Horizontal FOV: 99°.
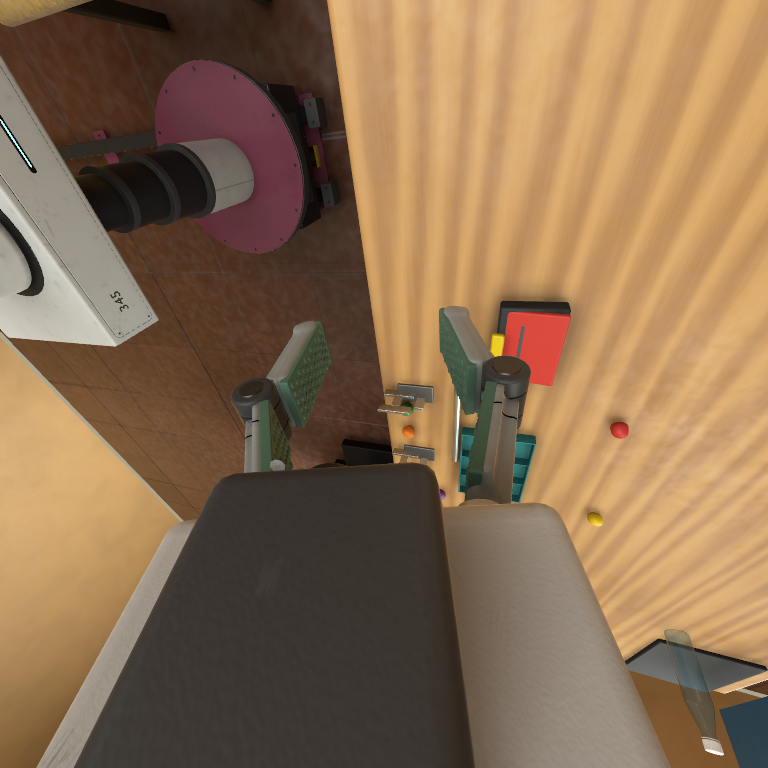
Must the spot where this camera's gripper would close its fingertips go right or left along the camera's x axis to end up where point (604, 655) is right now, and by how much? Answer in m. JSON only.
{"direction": "right", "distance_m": 0.029}

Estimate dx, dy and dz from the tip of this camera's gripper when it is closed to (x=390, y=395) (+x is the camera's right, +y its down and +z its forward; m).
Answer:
(0.014, 0.041, 0.475)

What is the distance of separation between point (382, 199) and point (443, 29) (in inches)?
6.48

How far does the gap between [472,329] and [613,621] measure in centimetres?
134.1

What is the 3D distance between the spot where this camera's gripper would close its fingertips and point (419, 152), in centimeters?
35.0

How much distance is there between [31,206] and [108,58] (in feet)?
3.781

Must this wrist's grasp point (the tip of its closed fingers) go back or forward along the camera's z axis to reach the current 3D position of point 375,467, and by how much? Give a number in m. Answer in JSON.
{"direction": "back", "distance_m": 0.114}

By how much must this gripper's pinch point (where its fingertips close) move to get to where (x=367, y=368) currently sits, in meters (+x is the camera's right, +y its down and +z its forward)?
(-0.083, -0.060, 1.490)

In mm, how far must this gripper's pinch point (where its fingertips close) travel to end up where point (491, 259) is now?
355

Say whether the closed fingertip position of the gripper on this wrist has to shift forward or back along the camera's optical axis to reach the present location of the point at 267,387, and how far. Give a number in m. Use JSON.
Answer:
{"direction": "back", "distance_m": 0.038}

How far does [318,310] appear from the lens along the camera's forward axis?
1.505m

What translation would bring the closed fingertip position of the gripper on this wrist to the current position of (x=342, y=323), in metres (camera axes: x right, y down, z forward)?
(-0.192, -0.263, 1.357)

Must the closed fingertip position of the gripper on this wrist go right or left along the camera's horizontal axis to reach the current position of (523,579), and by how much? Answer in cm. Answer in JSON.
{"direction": "right", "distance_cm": 2.2}

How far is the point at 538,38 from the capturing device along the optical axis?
0.307m

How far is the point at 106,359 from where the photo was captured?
2259mm

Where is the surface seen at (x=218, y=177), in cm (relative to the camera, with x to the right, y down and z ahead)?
(-42.2, -52.7, 82.9)

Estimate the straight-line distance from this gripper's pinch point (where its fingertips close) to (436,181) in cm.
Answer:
34.5

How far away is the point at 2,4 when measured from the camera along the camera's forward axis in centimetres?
65.7

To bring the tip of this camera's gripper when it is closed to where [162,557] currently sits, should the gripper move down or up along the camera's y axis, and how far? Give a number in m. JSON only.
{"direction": "down", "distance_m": 0.050}

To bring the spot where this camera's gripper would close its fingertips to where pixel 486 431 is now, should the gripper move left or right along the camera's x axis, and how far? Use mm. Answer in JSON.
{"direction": "right", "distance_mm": 30}
